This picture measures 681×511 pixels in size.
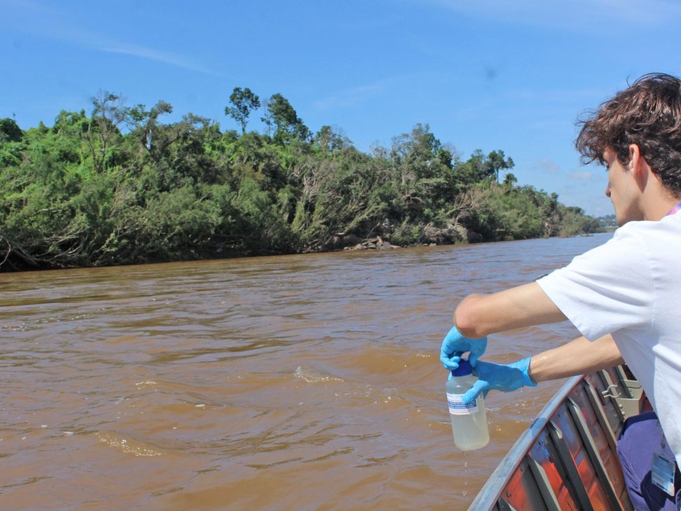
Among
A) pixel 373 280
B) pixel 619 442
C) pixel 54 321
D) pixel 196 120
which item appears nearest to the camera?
pixel 619 442

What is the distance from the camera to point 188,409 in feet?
15.4

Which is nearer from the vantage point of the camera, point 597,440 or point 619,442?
point 619,442

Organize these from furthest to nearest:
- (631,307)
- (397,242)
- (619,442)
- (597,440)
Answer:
(397,242), (597,440), (619,442), (631,307)

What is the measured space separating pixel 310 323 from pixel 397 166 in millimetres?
36759

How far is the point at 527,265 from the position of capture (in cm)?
1774

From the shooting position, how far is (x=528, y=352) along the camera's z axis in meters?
6.28

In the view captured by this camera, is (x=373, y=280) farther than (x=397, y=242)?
No

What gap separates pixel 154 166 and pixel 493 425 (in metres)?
27.7

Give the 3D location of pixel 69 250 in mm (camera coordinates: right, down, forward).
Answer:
(-9848, -179, 22313)

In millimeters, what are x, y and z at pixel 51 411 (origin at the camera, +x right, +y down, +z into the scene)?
(-2246, 1213, 4778)

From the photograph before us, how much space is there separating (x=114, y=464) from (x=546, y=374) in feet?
9.20

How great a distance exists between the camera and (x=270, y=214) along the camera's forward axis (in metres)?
31.4

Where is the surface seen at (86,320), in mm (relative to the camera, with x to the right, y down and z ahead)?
(-3769, 969, 9137)

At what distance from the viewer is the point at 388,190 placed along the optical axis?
131 feet

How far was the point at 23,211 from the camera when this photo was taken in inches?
809

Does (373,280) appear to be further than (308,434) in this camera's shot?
Yes

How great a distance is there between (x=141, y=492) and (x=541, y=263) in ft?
54.5

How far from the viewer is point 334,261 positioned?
24.1 meters

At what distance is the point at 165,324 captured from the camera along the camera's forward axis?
28.3ft

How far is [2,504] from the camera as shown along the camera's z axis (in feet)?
10.8

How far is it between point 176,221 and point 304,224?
28.9ft

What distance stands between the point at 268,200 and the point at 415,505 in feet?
98.6
